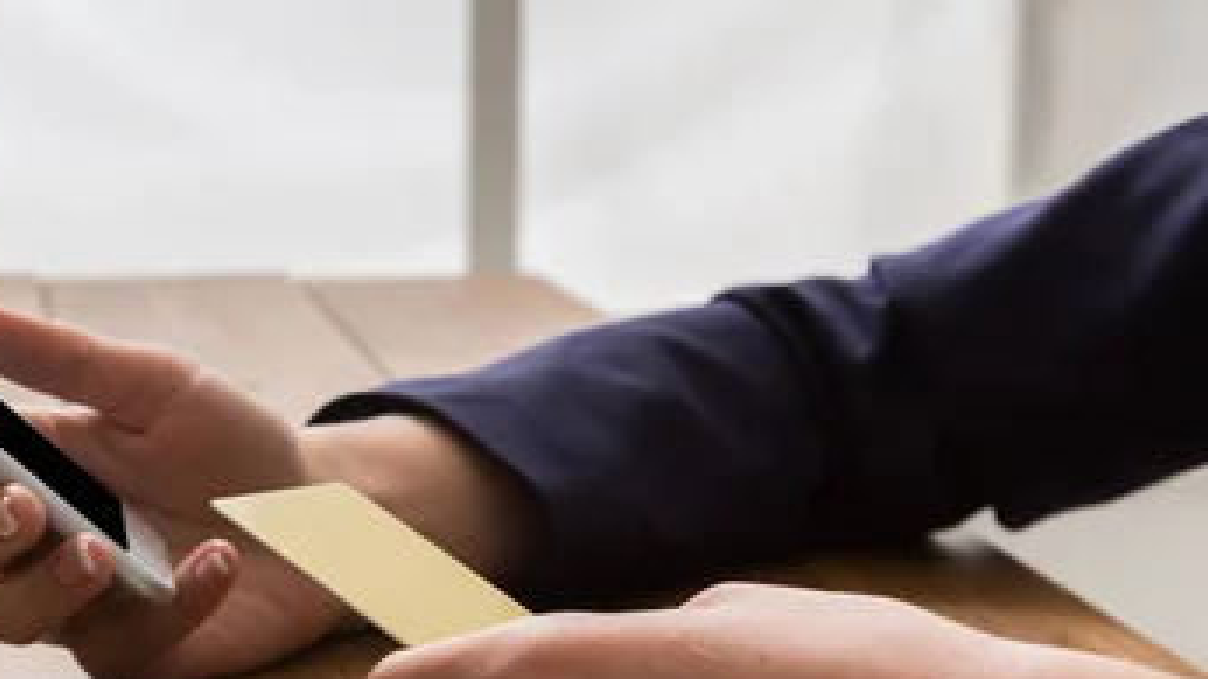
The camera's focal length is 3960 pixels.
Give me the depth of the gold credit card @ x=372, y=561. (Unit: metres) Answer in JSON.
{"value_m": 0.813}
